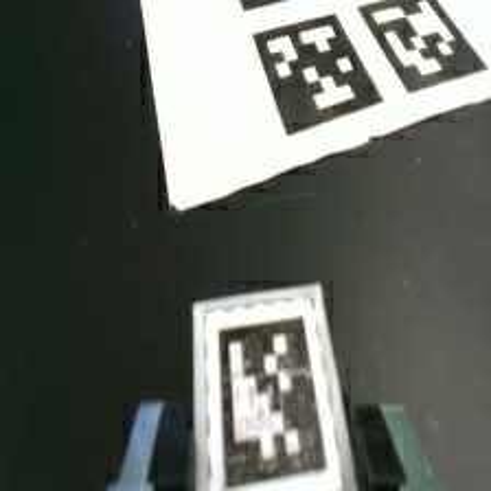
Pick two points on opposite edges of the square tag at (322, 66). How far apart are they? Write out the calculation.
Real size ~ 4.6 cm
Edge pixels: (270, 85), (357, 55)
Size in pixels = sqrt((357 - 270)**2 + (85 - 55)**2) = 92 px
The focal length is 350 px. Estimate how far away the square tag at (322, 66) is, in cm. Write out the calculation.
Depth = focal length * real size / size in pixels = 350 * 4.6 / 92 = 17.5 cm
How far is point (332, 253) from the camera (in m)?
0.124
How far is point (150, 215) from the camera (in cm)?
12.9
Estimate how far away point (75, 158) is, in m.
0.140
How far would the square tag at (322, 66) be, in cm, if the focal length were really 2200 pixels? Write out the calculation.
Depth = focal length * real size / size in pixels = 2200 * 4.6 / 92 = 110.0 cm
